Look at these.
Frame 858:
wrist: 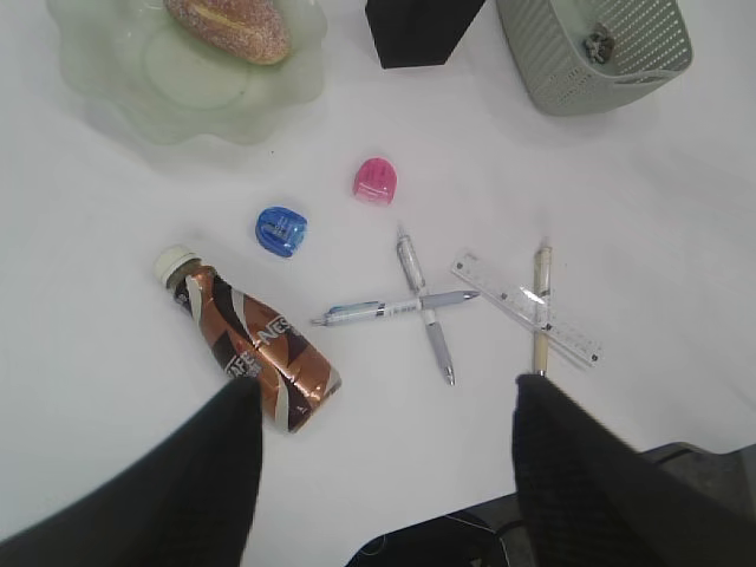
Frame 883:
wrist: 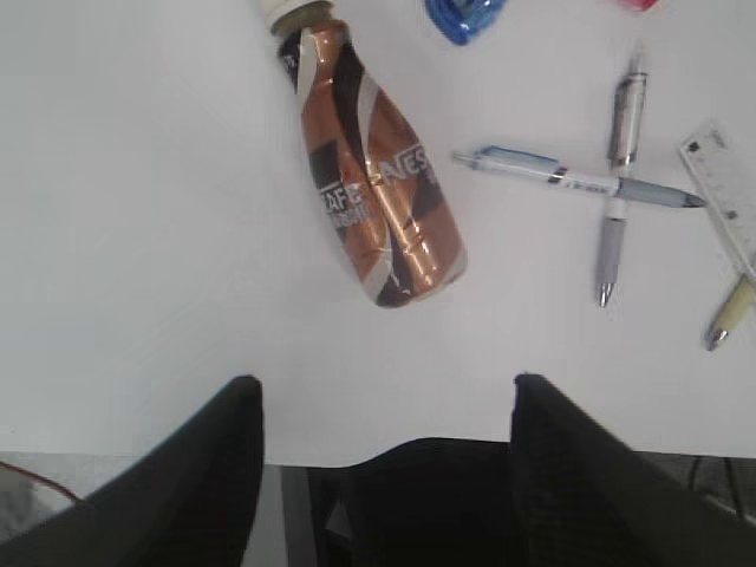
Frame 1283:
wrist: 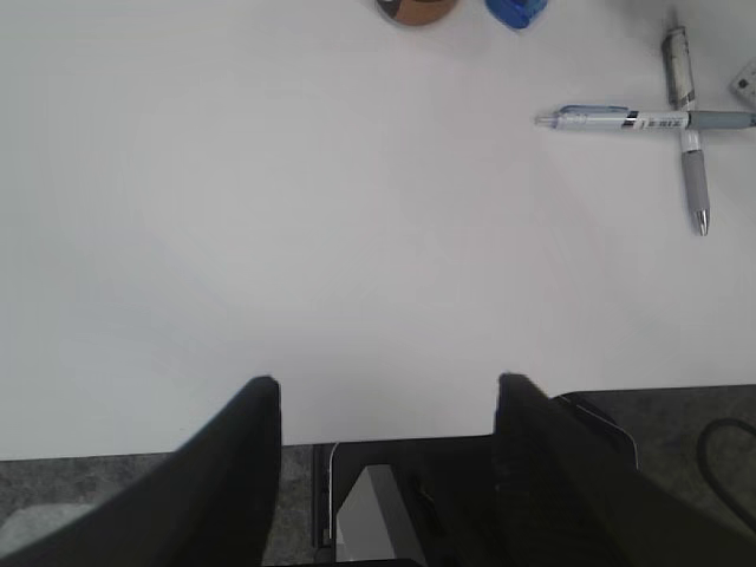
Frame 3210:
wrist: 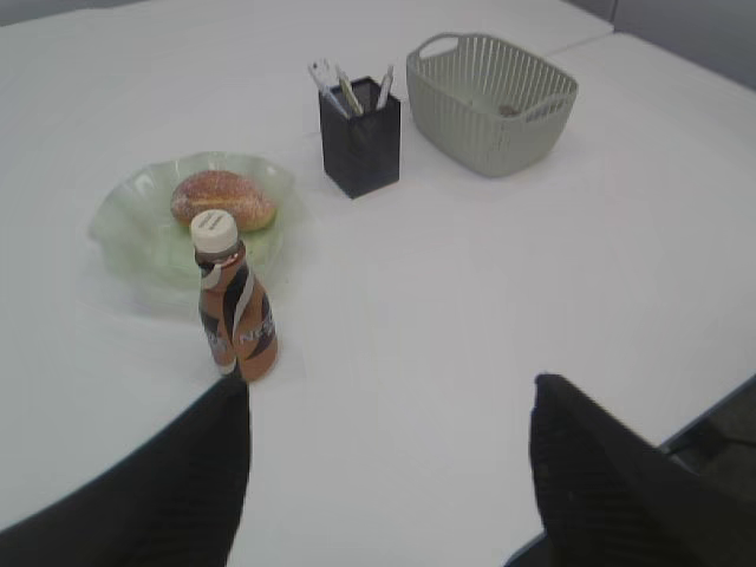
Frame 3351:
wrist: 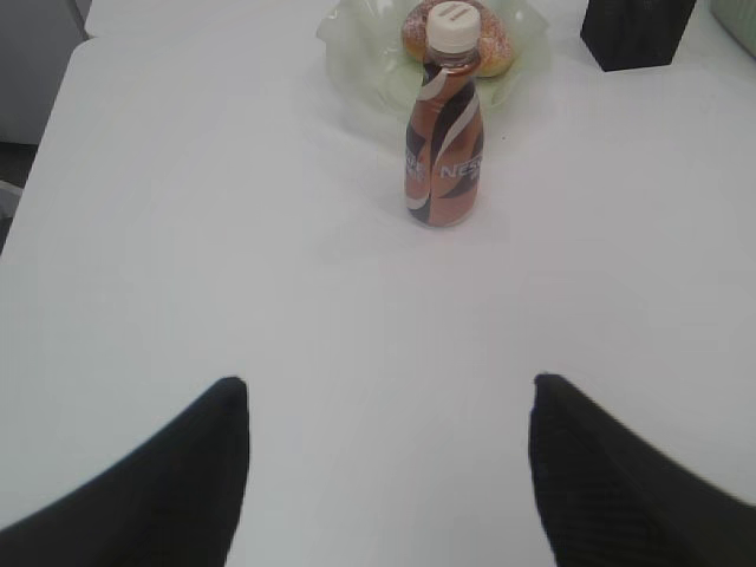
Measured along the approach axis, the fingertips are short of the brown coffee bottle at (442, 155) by 30 cm.
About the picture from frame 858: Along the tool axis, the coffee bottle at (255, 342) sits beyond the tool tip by 26 cm.
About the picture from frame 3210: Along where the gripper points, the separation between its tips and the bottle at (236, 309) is 31 cm.
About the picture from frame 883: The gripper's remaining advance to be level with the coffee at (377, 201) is 16 cm.
